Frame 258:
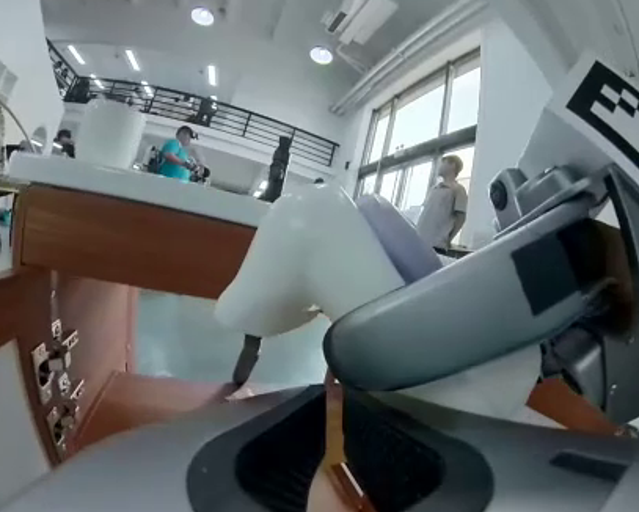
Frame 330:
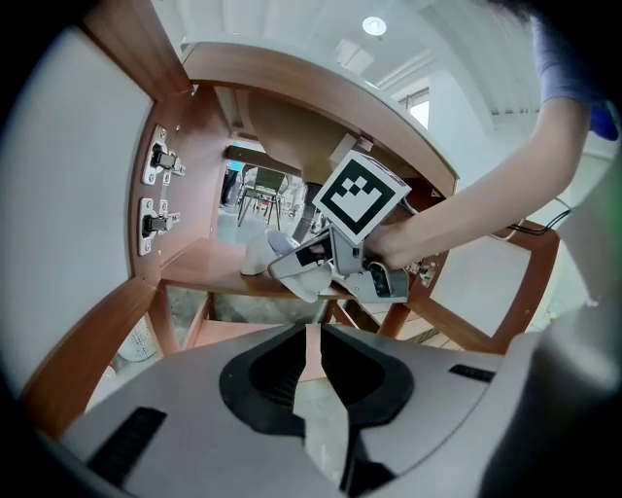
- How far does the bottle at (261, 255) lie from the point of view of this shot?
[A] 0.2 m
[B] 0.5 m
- [A] 0.2 m
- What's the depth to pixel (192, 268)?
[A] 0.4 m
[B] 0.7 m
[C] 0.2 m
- [C] 0.2 m
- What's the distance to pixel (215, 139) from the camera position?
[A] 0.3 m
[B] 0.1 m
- [A] 0.3 m
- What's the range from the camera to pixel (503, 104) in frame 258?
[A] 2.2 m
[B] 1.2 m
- [A] 2.2 m
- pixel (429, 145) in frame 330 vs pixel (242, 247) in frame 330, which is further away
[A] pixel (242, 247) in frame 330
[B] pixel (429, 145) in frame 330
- [A] pixel (242, 247) in frame 330
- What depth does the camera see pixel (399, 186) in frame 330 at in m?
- 0.1 m
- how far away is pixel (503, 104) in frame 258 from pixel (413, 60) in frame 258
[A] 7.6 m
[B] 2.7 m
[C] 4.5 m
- [B] 2.7 m
